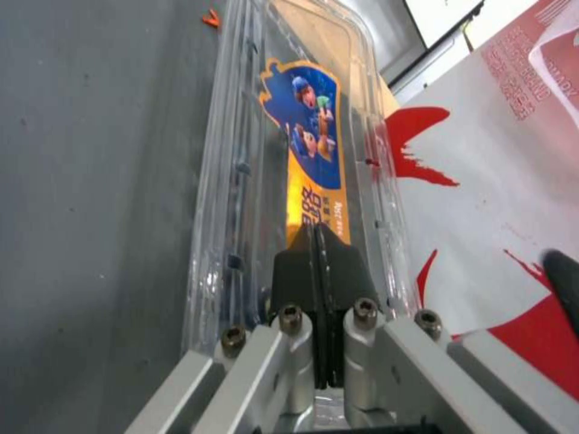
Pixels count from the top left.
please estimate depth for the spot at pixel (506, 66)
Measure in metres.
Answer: 0.267 m
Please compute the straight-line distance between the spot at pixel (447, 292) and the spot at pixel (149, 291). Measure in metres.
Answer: 0.214 m
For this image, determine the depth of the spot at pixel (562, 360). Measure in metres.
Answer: 0.171 m
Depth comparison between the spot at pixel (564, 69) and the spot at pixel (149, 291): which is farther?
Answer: the spot at pixel (564, 69)
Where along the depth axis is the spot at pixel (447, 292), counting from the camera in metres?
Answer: 0.229 m
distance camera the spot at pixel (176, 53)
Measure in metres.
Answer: 0.161 m
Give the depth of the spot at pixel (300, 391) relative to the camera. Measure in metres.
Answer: 0.096 m
